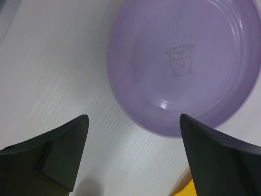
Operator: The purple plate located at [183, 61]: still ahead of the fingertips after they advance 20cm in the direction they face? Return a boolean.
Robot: false
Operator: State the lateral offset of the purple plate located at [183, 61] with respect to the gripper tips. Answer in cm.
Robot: right: 6.6cm
